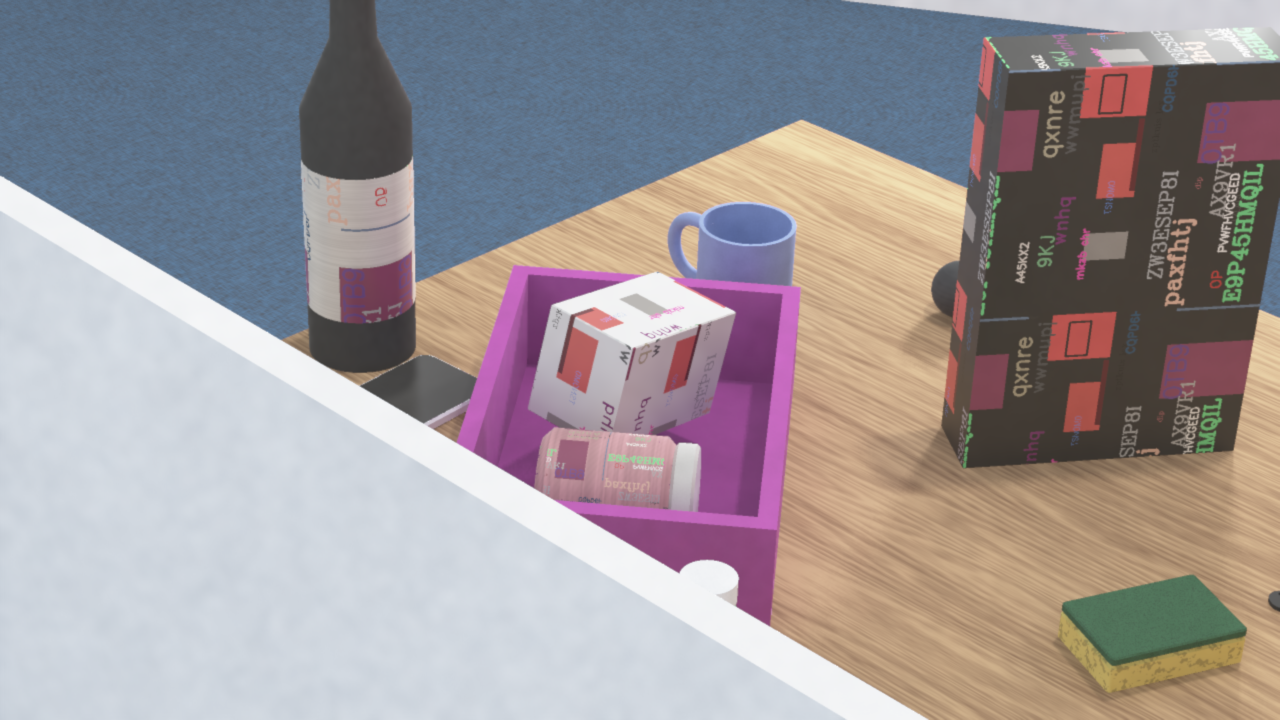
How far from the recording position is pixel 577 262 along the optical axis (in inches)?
72.86

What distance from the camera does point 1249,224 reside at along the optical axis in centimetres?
155.4

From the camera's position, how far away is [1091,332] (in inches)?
62.04

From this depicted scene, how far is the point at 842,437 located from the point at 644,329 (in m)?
0.193

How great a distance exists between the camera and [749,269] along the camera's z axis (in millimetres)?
1720

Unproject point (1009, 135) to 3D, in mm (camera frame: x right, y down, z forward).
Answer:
(228, -138, 1492)

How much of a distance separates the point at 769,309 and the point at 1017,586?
28.3 centimetres

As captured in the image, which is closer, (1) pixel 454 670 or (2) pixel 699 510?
(1) pixel 454 670

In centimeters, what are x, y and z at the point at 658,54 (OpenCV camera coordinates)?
(3.3, -54.5, 431.9)

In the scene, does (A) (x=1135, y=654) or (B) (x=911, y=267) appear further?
(B) (x=911, y=267)

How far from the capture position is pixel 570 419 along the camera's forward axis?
1540 mm

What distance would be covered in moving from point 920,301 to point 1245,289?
299 mm

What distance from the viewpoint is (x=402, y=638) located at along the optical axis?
1.000 meters

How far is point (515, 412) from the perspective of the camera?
1.653 meters

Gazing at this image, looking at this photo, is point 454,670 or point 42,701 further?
point 42,701

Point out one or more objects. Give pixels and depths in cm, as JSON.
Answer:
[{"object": "box", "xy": [1113, 244], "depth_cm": 154.4}]

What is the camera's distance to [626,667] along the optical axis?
89.6 centimetres

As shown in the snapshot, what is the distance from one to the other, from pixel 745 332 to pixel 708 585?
1.568 ft
